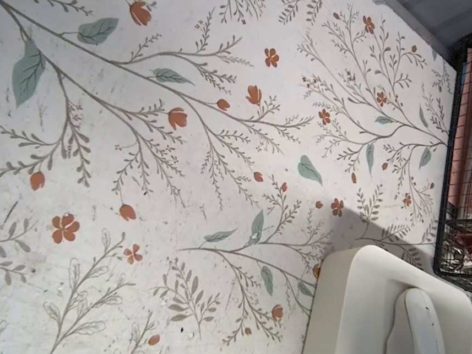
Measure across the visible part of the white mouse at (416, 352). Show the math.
Physical size ≈ 5.8 cm
Edge pixels: (386, 352), (444, 352)
Size in the image = 444 − 386 = 58 px
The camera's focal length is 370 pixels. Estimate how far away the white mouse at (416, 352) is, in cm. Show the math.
Depth = focal length × physical size ÷ size in the image = 370 × 5.8 ÷ 58 = 37.0 cm
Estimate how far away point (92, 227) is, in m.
0.239
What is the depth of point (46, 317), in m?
0.221
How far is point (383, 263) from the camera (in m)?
0.326
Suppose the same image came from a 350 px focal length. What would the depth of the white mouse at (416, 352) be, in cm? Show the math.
Depth = focal length × physical size ÷ size in the image = 350 × 5.8 ÷ 58 = 35.0 cm
